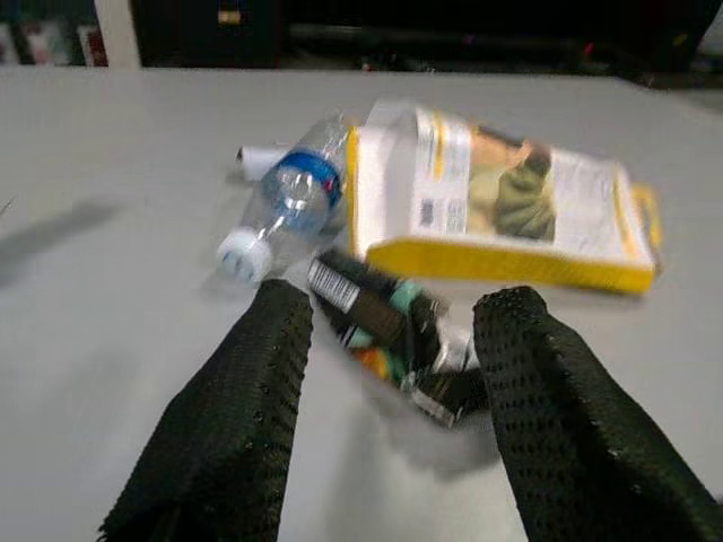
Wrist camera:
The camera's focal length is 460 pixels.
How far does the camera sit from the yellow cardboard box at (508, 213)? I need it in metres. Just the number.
0.260
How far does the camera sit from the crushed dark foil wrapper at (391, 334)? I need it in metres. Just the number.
0.203
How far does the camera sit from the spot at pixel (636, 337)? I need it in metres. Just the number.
0.251
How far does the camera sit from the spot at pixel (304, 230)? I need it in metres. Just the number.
0.275
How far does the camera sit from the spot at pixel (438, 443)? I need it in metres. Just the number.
0.185
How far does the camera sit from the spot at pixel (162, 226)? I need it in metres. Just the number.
0.299
